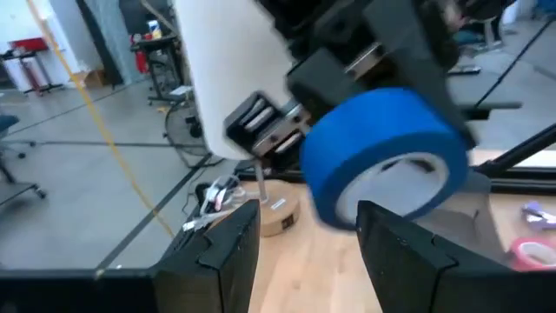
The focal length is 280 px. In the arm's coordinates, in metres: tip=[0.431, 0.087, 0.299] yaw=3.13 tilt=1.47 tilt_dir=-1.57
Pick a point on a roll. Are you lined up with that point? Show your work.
Roll: pixel (382, 156)
Going straight down, the gripper lands at: (306, 208)
Gap right in the image ≈ 0.026 m
Gap up in the image ≈ -0.008 m (as if seen from straight overhead; perspective puts the point's pixel above the landing spot)
Image right, in the arm's axes = (cos(yaw), sin(yaw)) = (cos(3.13), sin(3.13)) = (-1.000, 0.012)
Image up, in the arm's axes = (-sin(yaw), cos(yaw)) = (-0.012, -1.000)
Move = gap right × image right + gap up × image up = 0.026 × (-1.000, 0.012) + (-0.008) × (-0.012, -1.000) = (-0.026, 0.008) m
Target = tip + move = (0.431, 0.087) + (-0.026, 0.008) = (0.405, 0.095) m
Distance to move = √((-0.026)² + 0.008²) = 0.027 m
Lined up (within 0.02 m)? 0.027 ≥ 0.02, so no
